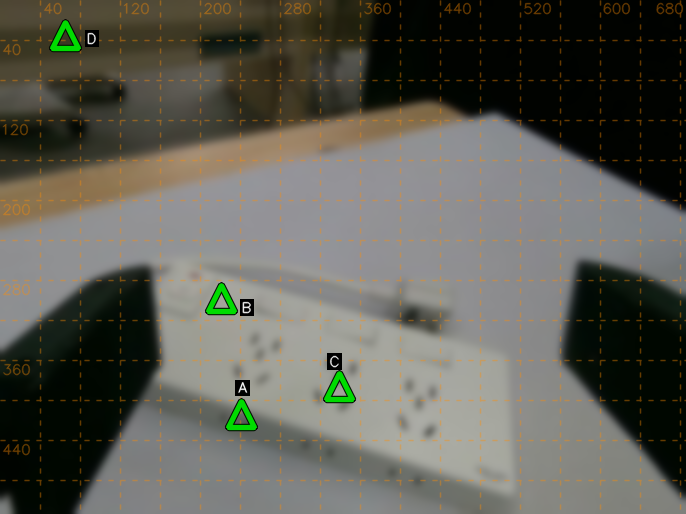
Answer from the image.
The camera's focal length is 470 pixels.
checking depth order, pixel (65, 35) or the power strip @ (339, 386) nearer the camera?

The power strip @ (339, 386).

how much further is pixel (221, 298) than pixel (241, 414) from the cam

4.9 centimetres.

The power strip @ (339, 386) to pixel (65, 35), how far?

133.9 centimetres.

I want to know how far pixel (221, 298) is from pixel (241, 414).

7.5 centimetres.

